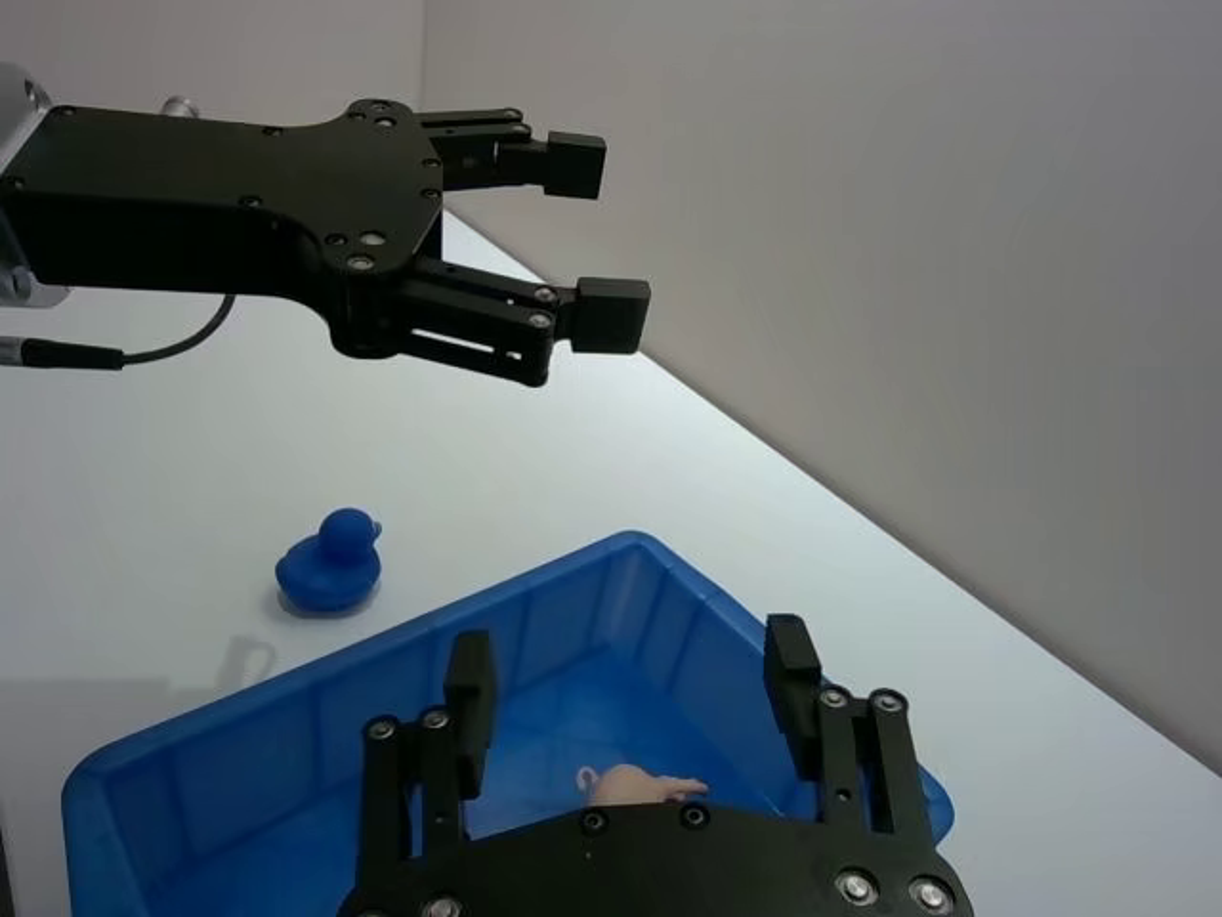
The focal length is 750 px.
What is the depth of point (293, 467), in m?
0.47
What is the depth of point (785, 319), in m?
0.58
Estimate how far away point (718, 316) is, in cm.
62.5
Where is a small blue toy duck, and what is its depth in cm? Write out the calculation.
Pixel: (329, 572)
Edge pixels: (290, 607), (381, 526)
Span in pixels = √((381 − 290)² + (607 − 526)²) = 122 px
Actual span ≈ 5.8 cm
Distance from the camera = focal length × actual span / span in pixels = 750 × 5.8 / 122 = 35.7 cm
